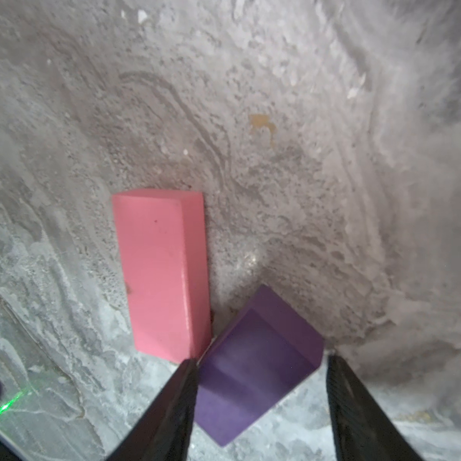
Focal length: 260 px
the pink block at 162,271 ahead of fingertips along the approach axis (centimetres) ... 0.9
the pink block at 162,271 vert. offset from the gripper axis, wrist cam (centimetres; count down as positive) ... -3.6
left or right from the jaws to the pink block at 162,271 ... left
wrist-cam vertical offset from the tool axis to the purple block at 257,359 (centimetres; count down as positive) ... -1.4
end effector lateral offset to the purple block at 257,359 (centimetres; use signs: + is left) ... 0.3
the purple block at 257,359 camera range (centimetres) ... 8.5
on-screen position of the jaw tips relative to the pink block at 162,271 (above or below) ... below
